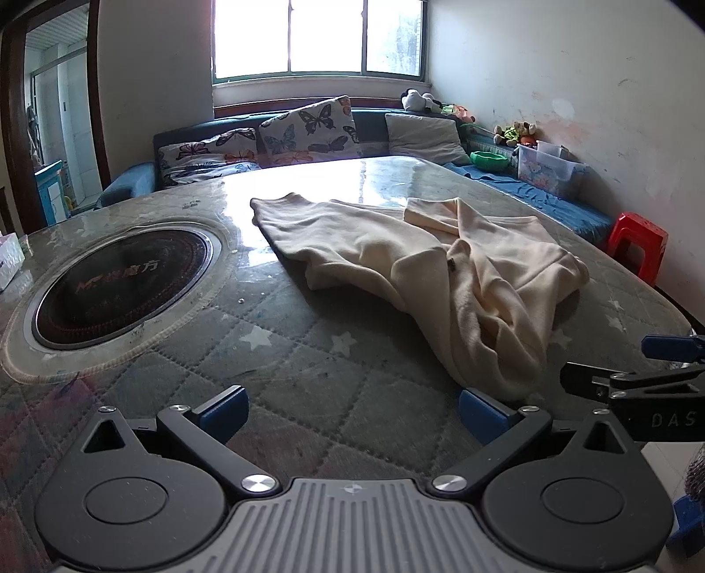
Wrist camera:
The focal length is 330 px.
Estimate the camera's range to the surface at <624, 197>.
I'd say 1.33 m.
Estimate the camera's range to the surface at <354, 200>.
I'd say 0.44 m.
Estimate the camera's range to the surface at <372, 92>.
I'd say 2.44 m.
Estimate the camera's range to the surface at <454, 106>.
I'd say 2.24 m.
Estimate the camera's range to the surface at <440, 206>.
I'd say 0.38 m.
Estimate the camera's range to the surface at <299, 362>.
I'd say 0.19 m.
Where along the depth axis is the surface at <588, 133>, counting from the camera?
1.40 m from the camera.
